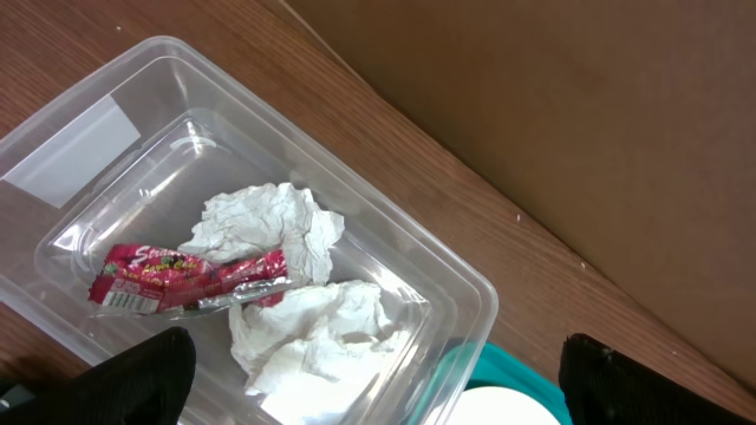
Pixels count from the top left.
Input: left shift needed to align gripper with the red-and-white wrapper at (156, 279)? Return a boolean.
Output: True
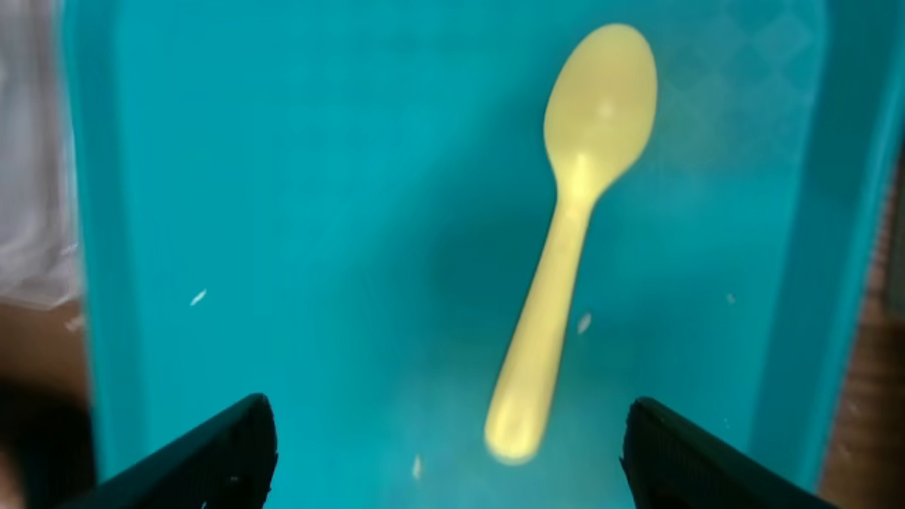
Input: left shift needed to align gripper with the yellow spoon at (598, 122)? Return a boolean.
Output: False
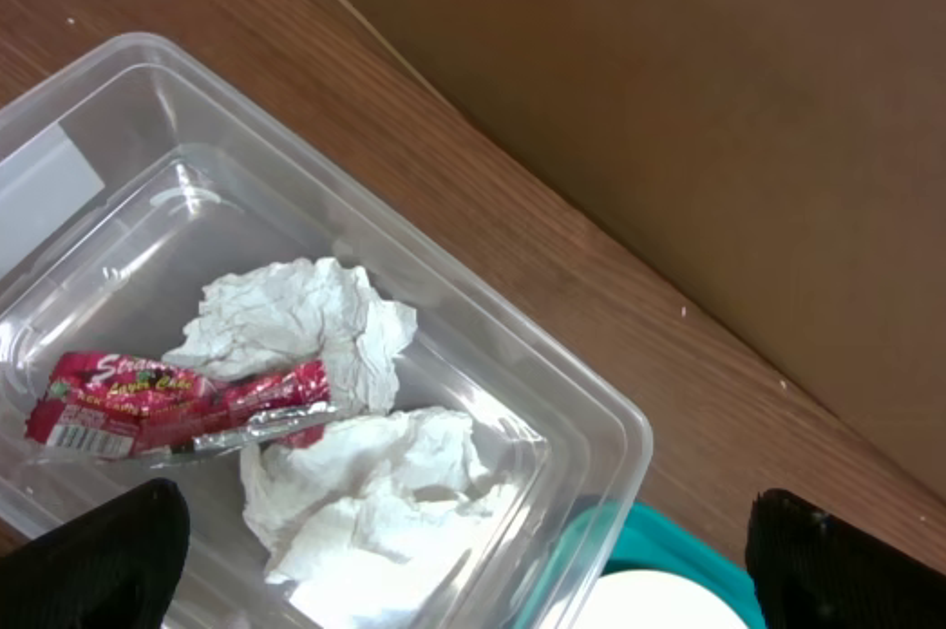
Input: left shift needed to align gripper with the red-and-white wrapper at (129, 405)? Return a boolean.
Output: True
